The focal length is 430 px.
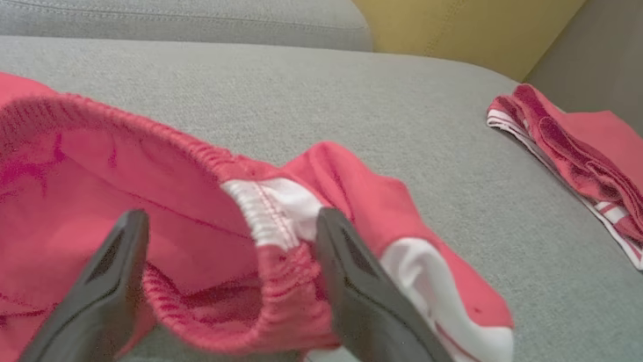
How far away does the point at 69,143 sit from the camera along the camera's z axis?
0.118 meters

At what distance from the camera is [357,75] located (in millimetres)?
394

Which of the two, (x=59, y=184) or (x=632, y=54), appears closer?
(x=59, y=184)

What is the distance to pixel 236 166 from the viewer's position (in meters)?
0.113

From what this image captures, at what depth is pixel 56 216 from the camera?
4.72 inches

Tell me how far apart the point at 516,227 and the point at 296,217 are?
0.709 feet

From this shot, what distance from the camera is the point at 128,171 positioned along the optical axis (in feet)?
0.399

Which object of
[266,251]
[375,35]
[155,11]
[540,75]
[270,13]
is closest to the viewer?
[266,251]

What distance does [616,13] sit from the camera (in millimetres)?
777

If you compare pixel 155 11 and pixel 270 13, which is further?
pixel 270 13

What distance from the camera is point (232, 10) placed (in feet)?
1.677

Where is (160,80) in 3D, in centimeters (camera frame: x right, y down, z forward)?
(-10.4, -6.6, 26.6)

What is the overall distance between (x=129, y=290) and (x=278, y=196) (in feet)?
0.165

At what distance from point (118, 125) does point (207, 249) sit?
4.7cm

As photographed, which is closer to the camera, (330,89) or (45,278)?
(45,278)

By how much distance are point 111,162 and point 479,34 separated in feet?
2.211

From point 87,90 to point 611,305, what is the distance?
32.7 cm

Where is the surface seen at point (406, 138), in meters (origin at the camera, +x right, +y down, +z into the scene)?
(0.058, -0.030, 0.322)

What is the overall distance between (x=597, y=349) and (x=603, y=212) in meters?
0.136

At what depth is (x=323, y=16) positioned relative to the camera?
0.606 m

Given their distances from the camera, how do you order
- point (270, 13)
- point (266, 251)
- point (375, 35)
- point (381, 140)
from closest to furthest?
point (266, 251) < point (381, 140) < point (270, 13) < point (375, 35)

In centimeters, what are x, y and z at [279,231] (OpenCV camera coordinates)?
(-1.1, 1.3, 11.0)

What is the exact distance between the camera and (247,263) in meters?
0.134
